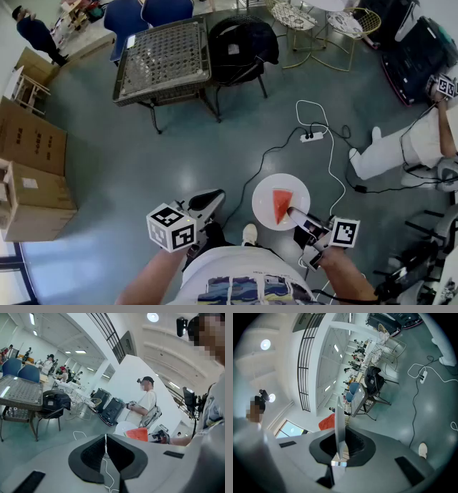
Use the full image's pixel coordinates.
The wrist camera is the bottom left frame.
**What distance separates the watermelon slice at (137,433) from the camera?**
I'd estimate 0.20 metres.

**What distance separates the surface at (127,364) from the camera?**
I'd estimate 3.43 metres.

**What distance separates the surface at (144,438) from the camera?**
I'd estimate 0.19 metres.

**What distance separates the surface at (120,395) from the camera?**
I'd estimate 3.41 metres.

